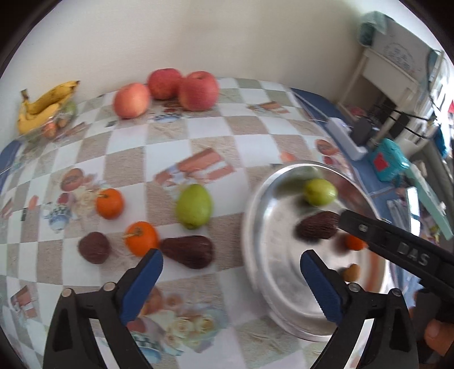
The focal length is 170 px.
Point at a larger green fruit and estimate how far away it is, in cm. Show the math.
Position in the image: (194, 206)
Edge pixels: (185, 227), (203, 187)
Size in pixels = sqrt((203 - 185)^2 + (227 - 187)^2) = 44 px
Real size: about 4.4 cm
Depth = focal length * real size / size in pixels = 170 * 4.4 / 44 = 17.0 cm
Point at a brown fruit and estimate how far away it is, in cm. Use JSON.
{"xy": [322, 224], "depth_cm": 18.1}
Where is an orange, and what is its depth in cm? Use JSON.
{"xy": [141, 237], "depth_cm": 14.2}
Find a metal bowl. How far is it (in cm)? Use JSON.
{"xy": [270, 245], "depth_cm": 18.7}
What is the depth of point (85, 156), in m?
0.199
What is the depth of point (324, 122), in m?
0.355
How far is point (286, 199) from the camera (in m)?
0.219
